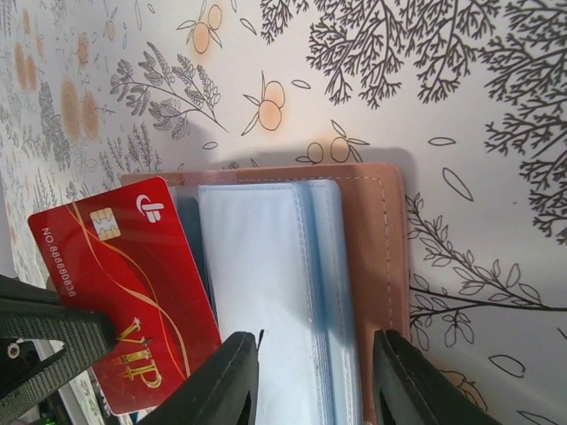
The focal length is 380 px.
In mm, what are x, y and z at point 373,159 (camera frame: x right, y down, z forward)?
(22, -13, 92)

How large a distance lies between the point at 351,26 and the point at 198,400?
3.41 inches

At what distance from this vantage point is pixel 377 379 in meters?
0.091

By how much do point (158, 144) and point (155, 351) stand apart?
0.298ft

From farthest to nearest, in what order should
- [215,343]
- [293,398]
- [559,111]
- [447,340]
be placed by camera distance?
[215,343] → [293,398] → [447,340] → [559,111]

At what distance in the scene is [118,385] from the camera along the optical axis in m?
0.152

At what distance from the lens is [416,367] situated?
0.069 metres

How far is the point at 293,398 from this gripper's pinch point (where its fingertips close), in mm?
28

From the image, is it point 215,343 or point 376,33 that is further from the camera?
point 215,343

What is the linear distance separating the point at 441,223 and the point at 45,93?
338 millimetres

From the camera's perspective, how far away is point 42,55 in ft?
0.998

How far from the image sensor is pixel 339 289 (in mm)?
96

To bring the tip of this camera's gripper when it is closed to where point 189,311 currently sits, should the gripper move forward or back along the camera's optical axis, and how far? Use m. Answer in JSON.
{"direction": "forward", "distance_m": 0.046}

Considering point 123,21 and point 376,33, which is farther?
point 123,21

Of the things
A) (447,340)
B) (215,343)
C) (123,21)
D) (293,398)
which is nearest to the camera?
(447,340)

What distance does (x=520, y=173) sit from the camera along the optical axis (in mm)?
68

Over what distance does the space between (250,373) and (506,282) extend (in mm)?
59

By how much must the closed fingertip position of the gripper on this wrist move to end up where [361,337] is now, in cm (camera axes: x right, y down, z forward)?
(1.1, -0.1, 0.5)

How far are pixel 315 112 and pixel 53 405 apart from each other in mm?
546

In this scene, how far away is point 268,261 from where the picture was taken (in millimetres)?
110

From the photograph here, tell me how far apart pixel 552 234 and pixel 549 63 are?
0.030 metres

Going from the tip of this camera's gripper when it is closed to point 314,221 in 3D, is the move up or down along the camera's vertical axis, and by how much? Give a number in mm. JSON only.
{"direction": "up", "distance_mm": 32}

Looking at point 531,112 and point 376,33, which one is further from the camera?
point 376,33

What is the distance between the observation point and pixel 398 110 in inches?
3.36

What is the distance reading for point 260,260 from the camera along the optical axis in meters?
0.113

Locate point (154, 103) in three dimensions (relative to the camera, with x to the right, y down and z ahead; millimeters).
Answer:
(-58, -49, 176)

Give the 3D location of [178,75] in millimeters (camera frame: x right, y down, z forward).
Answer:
(-42, -55, 157)
